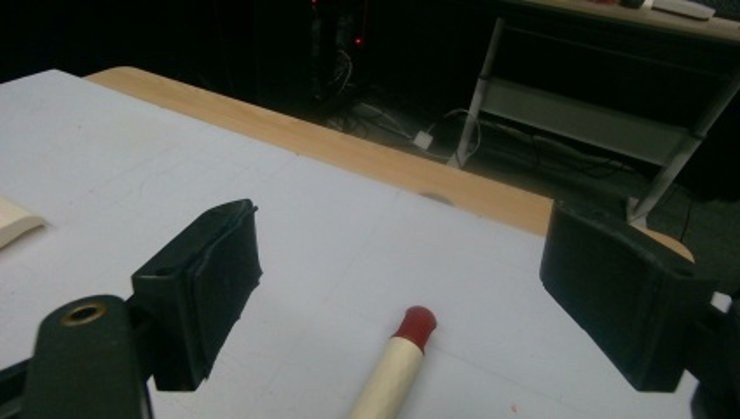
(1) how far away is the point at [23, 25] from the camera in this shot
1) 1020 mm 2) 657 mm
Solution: 1)
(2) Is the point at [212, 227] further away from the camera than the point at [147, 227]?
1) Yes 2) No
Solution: 2)
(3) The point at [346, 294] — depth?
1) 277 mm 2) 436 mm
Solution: 1)
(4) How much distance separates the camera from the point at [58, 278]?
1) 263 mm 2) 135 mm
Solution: 1)
